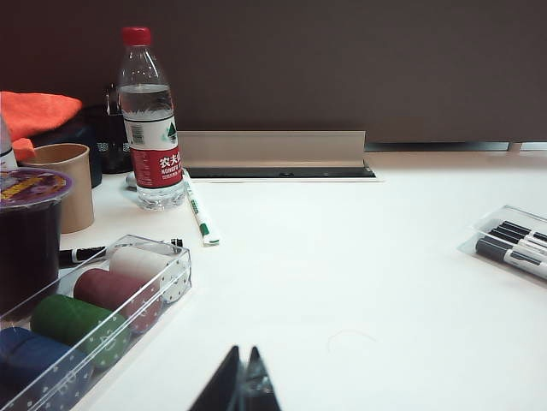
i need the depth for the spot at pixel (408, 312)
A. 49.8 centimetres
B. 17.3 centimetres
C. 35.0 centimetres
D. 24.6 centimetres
C.
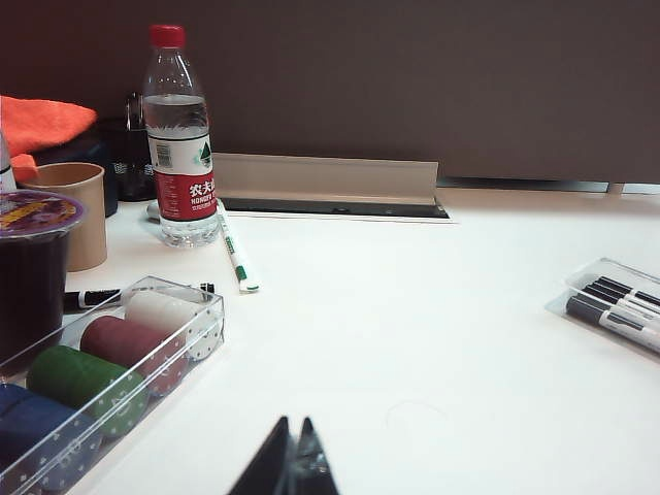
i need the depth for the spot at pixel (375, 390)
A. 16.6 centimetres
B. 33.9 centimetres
B.
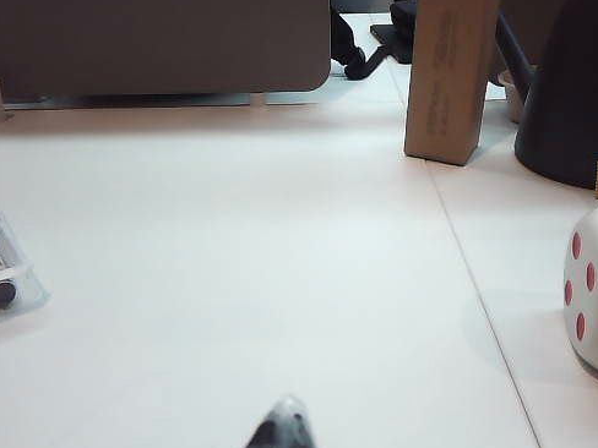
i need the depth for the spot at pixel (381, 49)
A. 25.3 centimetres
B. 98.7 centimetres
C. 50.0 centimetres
B.
